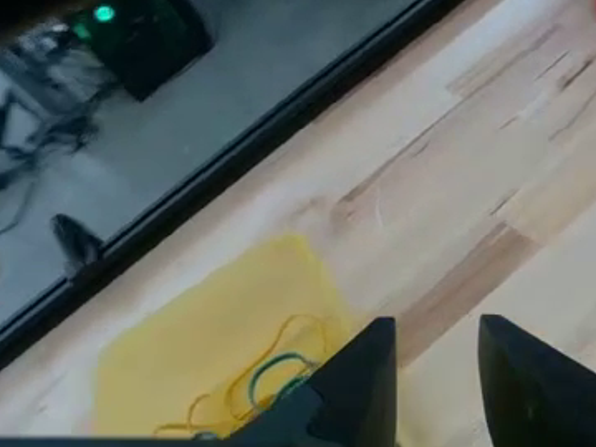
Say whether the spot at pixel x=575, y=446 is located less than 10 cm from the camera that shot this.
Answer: Yes.
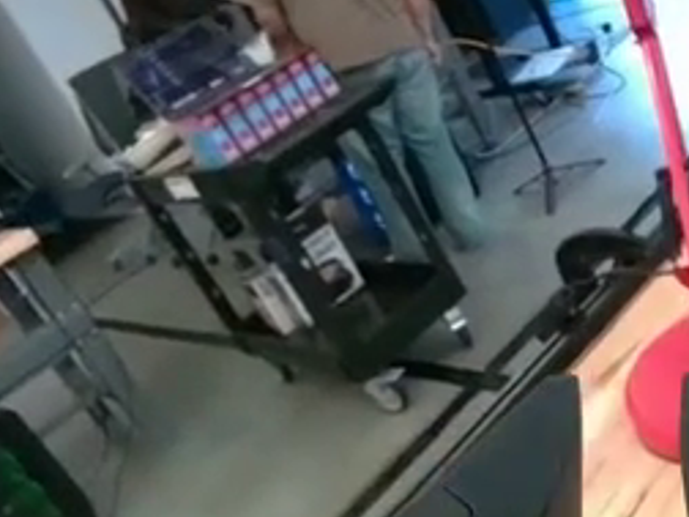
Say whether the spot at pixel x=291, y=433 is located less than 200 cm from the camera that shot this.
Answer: No.
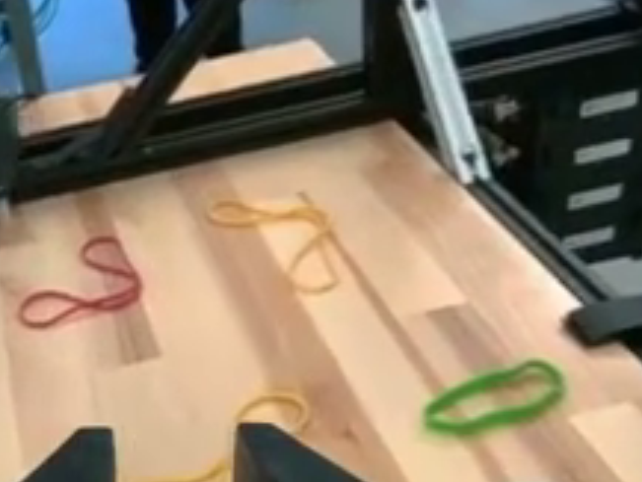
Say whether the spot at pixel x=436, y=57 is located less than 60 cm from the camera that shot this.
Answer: No.
